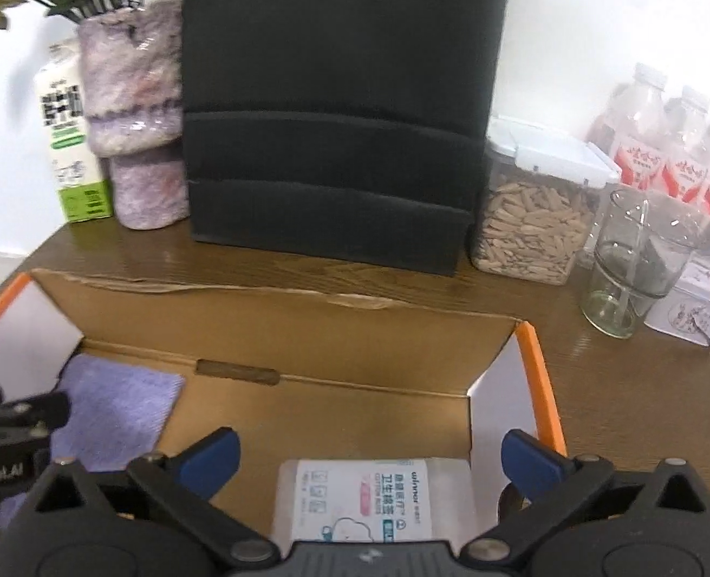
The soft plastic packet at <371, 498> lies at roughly 14.7 cm from the camera.
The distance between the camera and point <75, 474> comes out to 6.5 cm.
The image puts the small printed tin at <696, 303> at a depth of 27.8 cm.
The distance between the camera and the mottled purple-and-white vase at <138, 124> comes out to 31.8 cm.
